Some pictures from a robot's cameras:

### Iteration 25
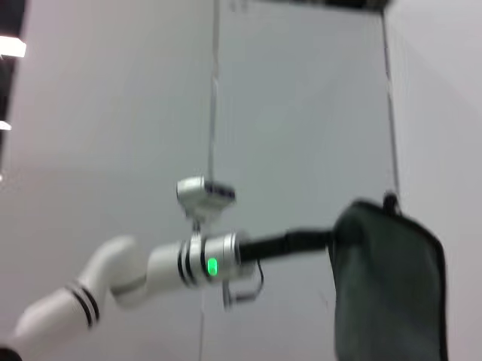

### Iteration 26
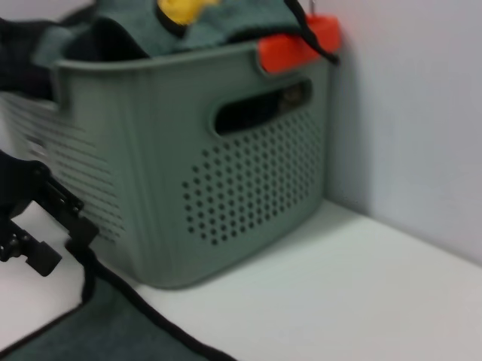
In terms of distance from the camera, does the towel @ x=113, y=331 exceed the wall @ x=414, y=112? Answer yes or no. no
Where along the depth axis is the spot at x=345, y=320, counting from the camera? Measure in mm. About 359 millimetres.
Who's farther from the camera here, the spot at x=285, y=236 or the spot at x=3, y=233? Looks like the spot at x=285, y=236.
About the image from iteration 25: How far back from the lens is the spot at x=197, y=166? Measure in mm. Approximately 906 millimetres.
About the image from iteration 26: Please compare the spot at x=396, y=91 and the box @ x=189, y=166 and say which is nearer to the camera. Closer: the box @ x=189, y=166
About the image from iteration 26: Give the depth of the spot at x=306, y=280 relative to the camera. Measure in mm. Roughly 406 millimetres from the viewpoint.
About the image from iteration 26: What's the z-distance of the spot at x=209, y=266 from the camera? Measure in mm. 410 millimetres.
